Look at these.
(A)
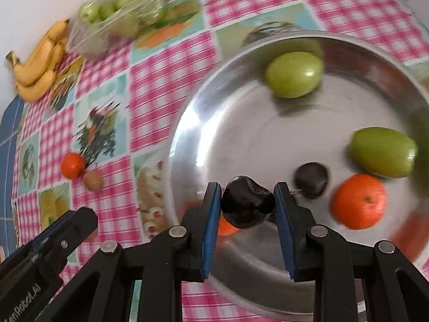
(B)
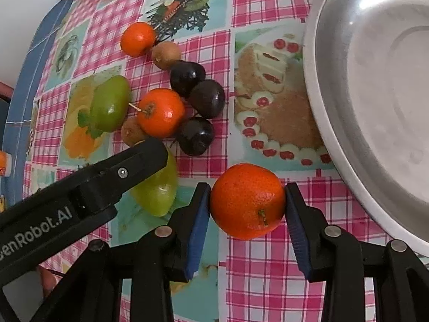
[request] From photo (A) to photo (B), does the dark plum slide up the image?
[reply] yes
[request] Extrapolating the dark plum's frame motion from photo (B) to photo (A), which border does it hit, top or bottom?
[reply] bottom
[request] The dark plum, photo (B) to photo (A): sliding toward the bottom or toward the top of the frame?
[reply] toward the bottom
